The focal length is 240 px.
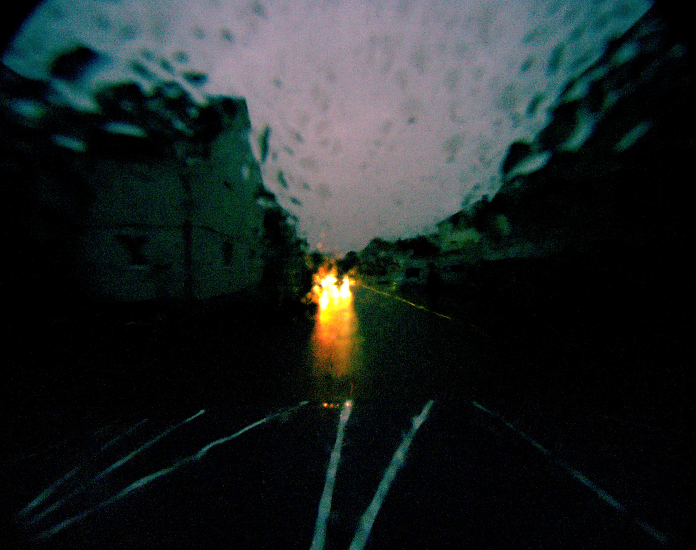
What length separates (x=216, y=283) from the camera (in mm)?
10089

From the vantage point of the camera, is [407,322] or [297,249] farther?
[297,249]

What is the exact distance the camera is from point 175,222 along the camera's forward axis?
29.2 feet

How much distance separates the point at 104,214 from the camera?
8.74m

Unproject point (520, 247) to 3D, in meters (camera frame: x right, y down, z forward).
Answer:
(8.54, -1.50, 12.18)

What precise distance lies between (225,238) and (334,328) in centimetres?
696

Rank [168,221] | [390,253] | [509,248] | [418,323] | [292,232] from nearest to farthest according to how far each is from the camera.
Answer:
[418,323] < [168,221] < [509,248] < [292,232] < [390,253]

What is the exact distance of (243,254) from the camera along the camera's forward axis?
43.5ft

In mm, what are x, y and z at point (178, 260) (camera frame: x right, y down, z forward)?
(-6259, -629, 8977)

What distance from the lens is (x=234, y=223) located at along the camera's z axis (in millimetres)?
11896

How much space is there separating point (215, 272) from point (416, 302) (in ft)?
32.9

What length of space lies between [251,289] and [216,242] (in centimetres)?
474

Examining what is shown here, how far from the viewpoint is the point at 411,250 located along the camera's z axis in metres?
47.3

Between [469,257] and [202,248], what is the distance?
1963 centimetres

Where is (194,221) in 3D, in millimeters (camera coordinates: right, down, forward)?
(-5661, -2033, 8945)

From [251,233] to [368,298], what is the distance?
879cm

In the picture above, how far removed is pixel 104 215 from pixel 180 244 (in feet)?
9.01

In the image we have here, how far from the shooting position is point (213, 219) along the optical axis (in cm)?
989

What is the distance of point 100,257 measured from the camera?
8.79 meters

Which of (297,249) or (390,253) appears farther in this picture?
(390,253)

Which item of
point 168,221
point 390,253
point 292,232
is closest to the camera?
point 168,221

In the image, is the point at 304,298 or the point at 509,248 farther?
the point at 509,248

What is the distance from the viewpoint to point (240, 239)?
12.7 meters
